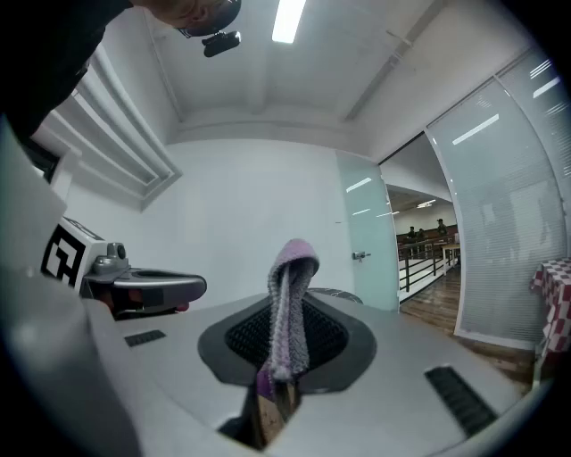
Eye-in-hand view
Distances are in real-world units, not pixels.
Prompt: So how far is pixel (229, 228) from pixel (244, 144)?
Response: 1.04m.

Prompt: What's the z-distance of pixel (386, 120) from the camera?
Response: 1.45m.

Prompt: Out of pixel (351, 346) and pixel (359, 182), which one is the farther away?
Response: Pixel (359, 182).

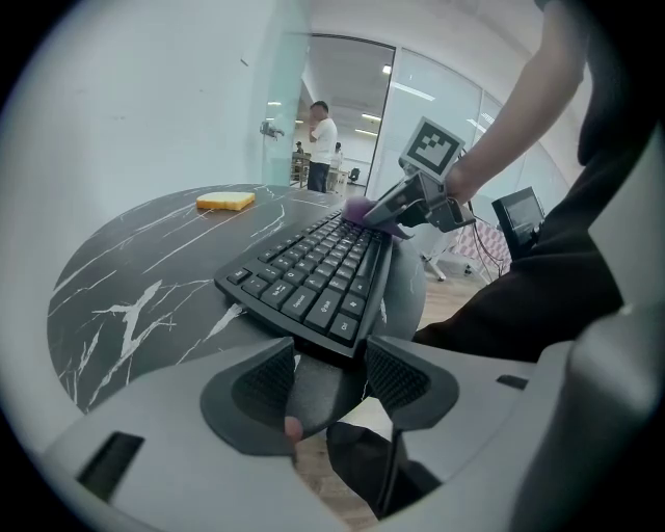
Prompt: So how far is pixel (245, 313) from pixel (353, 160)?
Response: 4.93m.

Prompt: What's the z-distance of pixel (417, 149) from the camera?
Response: 0.16m.

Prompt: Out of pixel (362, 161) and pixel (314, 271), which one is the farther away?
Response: Pixel (362, 161).

